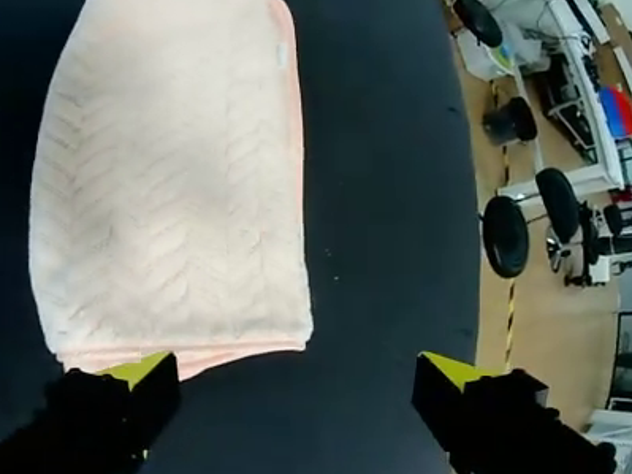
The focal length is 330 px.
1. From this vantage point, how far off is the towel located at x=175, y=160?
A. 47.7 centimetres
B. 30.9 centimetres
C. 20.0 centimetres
C. 20.0 centimetres
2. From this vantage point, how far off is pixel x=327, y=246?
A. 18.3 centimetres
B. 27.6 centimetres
B. 27.6 centimetres
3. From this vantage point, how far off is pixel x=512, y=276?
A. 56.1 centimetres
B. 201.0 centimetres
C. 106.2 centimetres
C. 106.2 centimetres
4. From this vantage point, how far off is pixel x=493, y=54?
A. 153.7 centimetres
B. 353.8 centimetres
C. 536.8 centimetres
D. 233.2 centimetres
A. 153.7 centimetres
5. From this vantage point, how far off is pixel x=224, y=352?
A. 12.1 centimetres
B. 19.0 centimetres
B. 19.0 centimetres
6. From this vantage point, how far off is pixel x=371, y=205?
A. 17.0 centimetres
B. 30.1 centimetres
B. 30.1 centimetres
